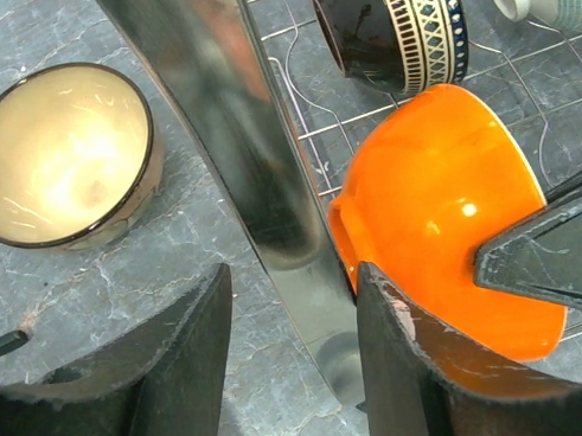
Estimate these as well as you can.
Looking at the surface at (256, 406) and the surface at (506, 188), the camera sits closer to the surface at (506, 188).
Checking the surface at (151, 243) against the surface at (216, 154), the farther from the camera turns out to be the surface at (151, 243).
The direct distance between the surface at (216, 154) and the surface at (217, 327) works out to 41 millimeters.
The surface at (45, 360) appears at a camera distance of 346 millimeters.
